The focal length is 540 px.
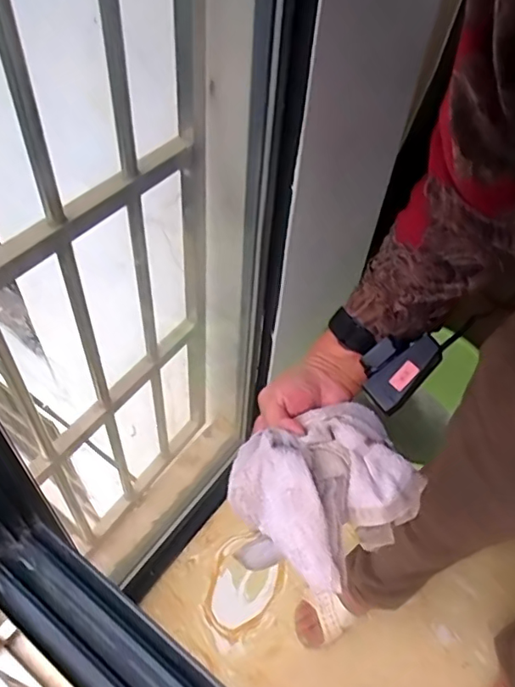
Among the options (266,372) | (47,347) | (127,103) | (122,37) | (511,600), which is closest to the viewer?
(122,37)

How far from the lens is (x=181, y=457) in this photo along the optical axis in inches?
46.91

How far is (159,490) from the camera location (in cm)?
114.2

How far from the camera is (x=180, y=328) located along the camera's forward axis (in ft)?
3.125

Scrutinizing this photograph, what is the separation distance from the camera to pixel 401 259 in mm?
440

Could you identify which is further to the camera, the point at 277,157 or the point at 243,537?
the point at 243,537

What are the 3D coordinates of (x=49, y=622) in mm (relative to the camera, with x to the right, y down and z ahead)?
(-193, 260, 493)

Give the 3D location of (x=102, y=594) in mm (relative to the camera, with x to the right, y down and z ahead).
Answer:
(-150, 243, 514)

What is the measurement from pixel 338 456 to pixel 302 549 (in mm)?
74

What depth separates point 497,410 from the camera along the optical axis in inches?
24.16

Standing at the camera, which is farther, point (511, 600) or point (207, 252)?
point (511, 600)

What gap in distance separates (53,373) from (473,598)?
167.0 centimetres

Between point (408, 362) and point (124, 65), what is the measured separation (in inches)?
15.83

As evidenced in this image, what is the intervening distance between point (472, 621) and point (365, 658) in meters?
0.226

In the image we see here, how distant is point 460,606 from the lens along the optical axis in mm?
1045

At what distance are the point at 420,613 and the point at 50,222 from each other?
0.958 m

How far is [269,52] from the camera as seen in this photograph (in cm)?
54.9

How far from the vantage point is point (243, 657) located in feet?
3.135

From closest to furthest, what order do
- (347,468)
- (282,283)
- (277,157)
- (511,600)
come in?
(347,468)
(277,157)
(282,283)
(511,600)

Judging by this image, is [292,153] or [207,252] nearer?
[292,153]

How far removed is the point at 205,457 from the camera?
119.2 cm

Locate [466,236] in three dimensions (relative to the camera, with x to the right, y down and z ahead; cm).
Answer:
(15.7, -8.1, 40.7)

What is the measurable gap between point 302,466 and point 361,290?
6.34 inches
